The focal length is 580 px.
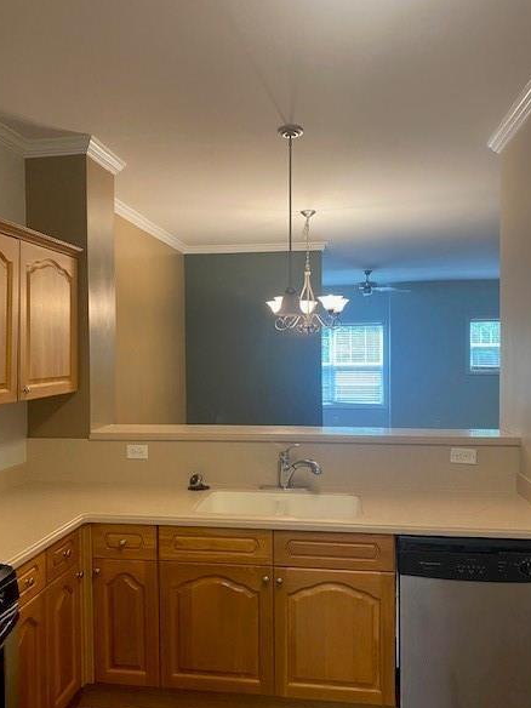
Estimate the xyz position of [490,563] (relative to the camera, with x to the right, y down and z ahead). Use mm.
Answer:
(831, 773, 2154)

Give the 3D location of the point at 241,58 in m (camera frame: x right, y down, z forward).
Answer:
(-0.09, -1.08, 2.14)

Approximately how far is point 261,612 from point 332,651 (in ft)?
1.03

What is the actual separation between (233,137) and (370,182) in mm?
1169

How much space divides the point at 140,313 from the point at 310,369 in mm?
1936

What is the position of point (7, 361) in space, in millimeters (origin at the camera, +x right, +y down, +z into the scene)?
(-1042, 32, 2340)

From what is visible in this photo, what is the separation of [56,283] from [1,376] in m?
0.61

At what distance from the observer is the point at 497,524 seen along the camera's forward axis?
2.25 meters

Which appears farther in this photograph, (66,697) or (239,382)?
(239,382)

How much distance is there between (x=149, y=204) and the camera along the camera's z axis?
13.6 ft

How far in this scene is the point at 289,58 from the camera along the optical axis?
7.06ft

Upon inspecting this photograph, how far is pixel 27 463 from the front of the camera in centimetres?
301

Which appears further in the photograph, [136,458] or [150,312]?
[150,312]

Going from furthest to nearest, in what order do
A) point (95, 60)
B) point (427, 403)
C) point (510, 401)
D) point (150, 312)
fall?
point (427, 403) > point (150, 312) > point (510, 401) > point (95, 60)

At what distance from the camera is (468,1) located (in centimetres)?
182

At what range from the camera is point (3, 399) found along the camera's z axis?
230cm

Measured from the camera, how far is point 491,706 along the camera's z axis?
7.11ft

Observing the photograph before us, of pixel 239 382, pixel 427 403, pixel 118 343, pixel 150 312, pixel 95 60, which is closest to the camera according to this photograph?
pixel 95 60

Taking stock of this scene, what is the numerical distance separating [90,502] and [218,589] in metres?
0.70

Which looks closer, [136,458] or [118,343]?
[136,458]

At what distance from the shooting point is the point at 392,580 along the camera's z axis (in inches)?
88.4

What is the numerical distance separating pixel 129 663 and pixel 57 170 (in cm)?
237

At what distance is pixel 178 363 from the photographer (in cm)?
564
